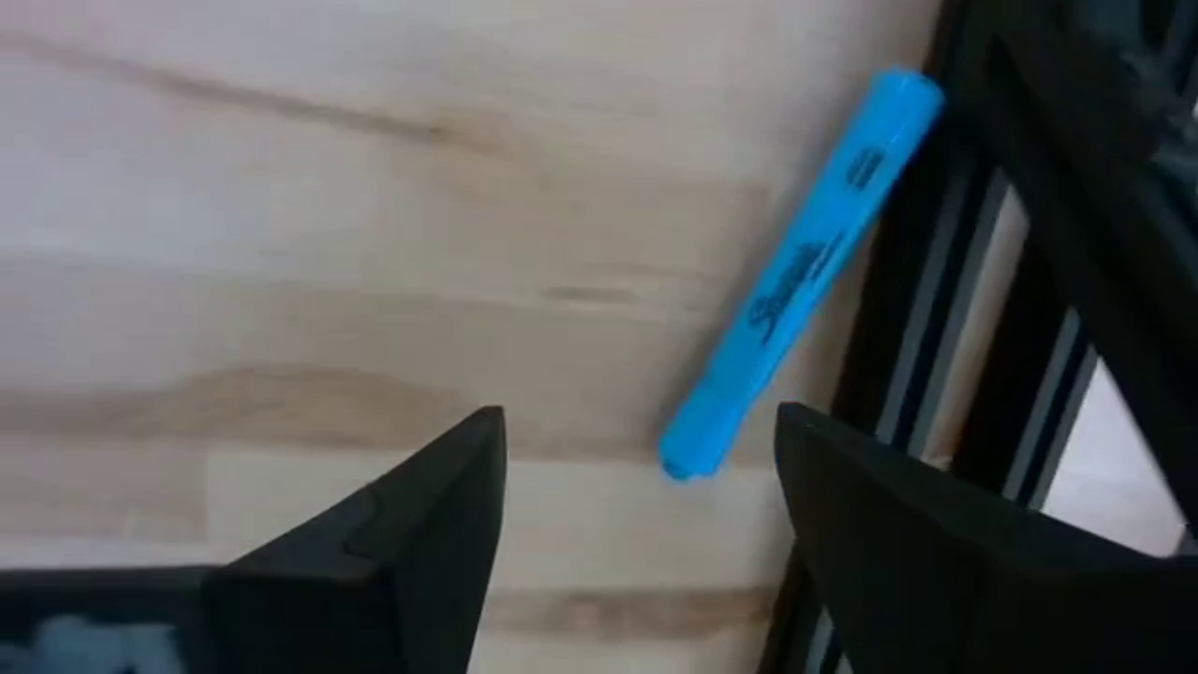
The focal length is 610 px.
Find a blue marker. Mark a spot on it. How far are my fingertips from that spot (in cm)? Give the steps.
Where the fingertips would meet: at (656, 439), depth ≈ 10.9 cm
Blue marker: at (802, 272), depth ≈ 15.6 cm
Forward = object depth - fingertip depth = 15.6 - 10.9 = 4.7 cm
Right of the fingertips ≈ 4.2 cm
Down from the fingertips ≈ -3.5 cm
Straight-line distance = sqrt(forward^2 + right^2 + down^2) = sqrt(4.7^2 + 4.2^2 + (-3.5)^2) = 7.2 cm
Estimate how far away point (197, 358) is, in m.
0.140
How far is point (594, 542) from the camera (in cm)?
17.9
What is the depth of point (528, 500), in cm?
17.0
